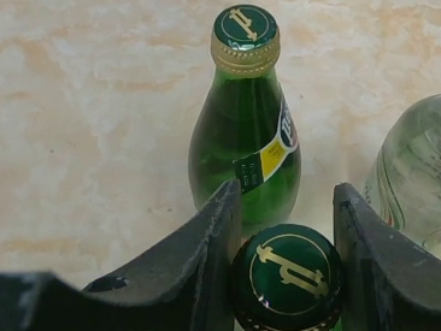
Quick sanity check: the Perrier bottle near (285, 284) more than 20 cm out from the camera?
no
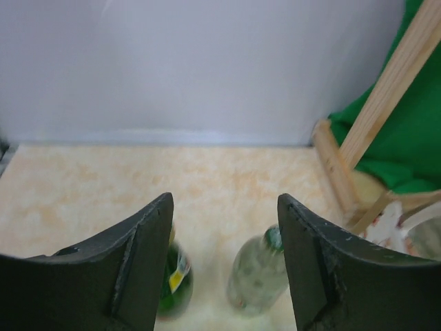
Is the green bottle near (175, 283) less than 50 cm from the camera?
yes
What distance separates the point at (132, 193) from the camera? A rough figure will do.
46 cm
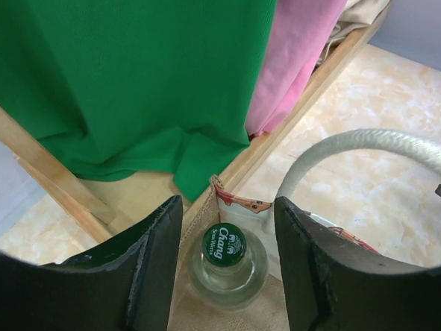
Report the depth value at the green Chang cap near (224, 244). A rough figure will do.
17 cm
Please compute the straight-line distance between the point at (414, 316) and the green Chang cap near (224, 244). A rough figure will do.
13 cm
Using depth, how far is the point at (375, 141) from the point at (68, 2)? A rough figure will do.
19 cm
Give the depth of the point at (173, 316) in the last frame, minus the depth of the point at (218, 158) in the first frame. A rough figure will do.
7 cm
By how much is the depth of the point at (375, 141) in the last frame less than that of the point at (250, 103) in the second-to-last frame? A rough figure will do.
43 cm
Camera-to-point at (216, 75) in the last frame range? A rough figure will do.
25 cm
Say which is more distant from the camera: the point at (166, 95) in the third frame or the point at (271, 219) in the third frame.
the point at (166, 95) in the third frame
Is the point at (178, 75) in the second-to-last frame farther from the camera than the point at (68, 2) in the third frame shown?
yes
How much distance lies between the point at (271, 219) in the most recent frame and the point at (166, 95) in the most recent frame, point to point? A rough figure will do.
17 cm
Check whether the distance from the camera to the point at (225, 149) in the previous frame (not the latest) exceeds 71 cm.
no
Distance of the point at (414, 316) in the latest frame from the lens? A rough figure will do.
4 cm
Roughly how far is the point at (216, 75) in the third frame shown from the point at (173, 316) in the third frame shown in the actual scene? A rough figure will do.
25 cm
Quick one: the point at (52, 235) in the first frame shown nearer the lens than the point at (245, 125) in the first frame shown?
no
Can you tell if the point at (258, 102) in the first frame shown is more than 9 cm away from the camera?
yes
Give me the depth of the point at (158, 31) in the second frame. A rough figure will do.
43 cm
